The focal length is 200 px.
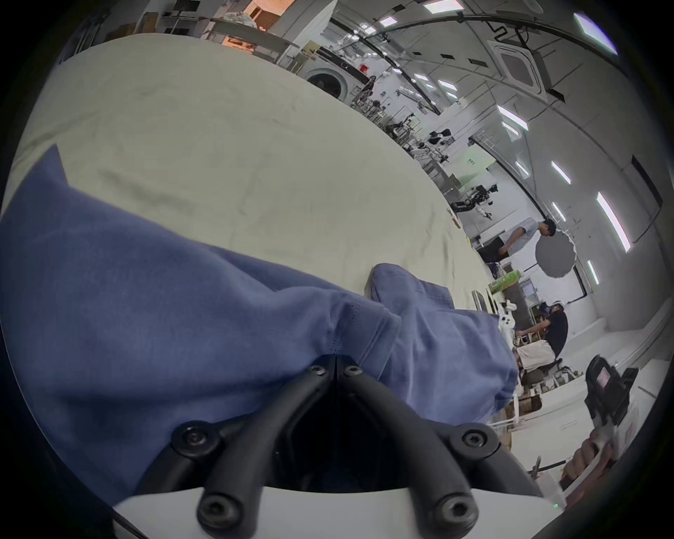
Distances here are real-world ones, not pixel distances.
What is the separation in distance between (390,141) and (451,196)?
4.786m

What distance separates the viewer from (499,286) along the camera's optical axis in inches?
25.63

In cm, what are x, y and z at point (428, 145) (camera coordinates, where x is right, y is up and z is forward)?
(223.6, 306.3, 394.1)

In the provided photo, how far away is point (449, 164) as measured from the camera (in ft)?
15.200

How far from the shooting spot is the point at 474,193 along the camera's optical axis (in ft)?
11.459

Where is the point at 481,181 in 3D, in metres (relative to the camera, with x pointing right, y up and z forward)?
(3.616, 2.224, 3.804)

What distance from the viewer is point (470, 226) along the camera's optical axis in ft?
13.473

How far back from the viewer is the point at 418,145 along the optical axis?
4109 millimetres

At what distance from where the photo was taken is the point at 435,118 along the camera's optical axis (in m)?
5.181

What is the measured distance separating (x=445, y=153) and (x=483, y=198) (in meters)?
3.643

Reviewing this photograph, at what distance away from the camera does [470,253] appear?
71.0 cm

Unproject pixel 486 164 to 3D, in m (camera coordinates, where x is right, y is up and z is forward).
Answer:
(3.849, 2.734, 3.696)

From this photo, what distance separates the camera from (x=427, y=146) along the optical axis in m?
3.965

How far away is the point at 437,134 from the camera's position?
3692 mm
